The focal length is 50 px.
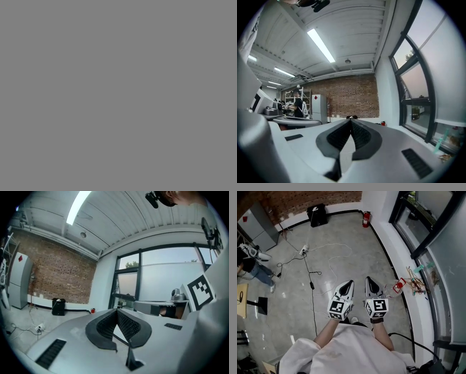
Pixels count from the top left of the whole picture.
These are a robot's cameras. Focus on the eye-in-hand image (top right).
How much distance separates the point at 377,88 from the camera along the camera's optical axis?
2.422 m

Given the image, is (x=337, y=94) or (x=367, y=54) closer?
(x=367, y=54)

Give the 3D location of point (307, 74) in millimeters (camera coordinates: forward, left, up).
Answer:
(2613, 2592, 1010)

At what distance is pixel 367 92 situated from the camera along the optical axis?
2.471 metres

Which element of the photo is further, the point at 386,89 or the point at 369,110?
the point at 369,110

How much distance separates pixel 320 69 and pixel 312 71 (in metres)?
0.592

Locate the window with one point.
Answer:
(416, 96)

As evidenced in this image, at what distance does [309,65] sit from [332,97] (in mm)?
2008

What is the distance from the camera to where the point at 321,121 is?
2122 mm

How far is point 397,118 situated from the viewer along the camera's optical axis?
1139mm

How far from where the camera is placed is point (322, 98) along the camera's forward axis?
2342 mm

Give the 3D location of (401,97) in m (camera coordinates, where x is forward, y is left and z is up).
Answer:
(1.154, -1.346, -0.139)

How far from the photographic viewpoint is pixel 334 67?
2.280 metres

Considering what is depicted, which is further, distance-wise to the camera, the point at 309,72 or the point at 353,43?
the point at 309,72

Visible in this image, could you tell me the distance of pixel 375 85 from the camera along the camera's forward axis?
2458mm

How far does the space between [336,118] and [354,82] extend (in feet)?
6.786

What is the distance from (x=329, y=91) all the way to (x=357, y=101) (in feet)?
5.352

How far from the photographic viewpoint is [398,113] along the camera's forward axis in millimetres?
1162
